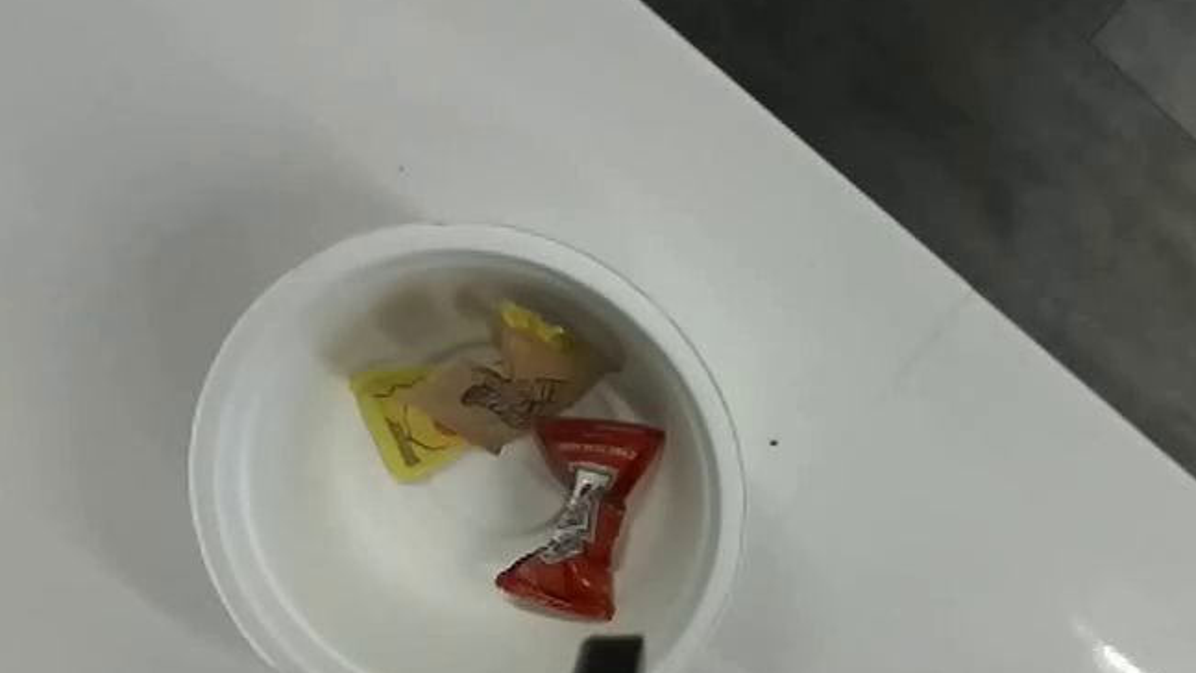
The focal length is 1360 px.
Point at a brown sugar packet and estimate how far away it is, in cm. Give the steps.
Position in the image: (477, 396)
Edge pixels: (452, 432), (566, 329)
Span in the image = sqrt((566 - 452)**2 + (432 - 329)**2) = 154 px
Actual span ~ 4.7 cm
Depth = focal length * actual span / span in the image = 1360 * 4.7 / 154 = 41.5 cm
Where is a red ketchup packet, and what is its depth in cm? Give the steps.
Position in the image: (599, 452)
Edge pixels: (553, 612), (604, 419)
Span in the image = sqrt((604 - 553)**2 + (612 - 419)**2) = 200 px
Actual span ~ 6.4 cm
Depth = focal length * actual span / span in the image = 1360 * 6.4 / 200 = 43.5 cm
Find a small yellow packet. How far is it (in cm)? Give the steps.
Position in the image: (420, 446)
Edge pixels: (384, 369), (435, 471)
Span in the image = sqrt((435 - 384)**2 + (471 - 369)**2) = 114 px
Actual span ~ 3.5 cm
Depth = focal length * actual span / span in the image = 1360 * 3.5 / 114 = 41.8 cm
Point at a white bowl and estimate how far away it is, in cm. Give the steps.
Position in the image: (353, 557)
Edge pixels: (221, 594), (708, 375)
Span in the image = sqrt((708 - 221)**2 + (594 - 375)**2) = 534 px
Actual span ~ 15.6 cm
Depth = focal length * actual span / span in the image = 1360 * 15.6 / 534 = 39.7 cm
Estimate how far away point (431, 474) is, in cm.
43.3
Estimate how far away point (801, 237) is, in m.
0.41
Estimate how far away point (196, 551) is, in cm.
44.3
